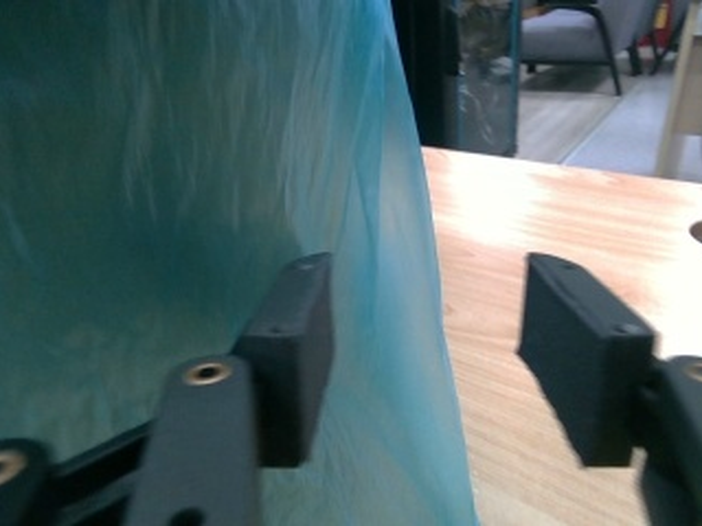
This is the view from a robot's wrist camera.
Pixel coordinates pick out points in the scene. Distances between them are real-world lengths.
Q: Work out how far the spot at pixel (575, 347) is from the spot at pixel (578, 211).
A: about 13.1 inches
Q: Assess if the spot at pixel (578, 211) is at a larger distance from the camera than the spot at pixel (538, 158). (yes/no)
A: no
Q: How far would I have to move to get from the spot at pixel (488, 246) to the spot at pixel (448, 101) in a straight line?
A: about 49.9 inches
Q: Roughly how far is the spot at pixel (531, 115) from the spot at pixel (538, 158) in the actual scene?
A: about 26.9 inches
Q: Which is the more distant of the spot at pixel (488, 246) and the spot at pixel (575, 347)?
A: the spot at pixel (488, 246)
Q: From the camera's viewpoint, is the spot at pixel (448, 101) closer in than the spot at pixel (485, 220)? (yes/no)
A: no
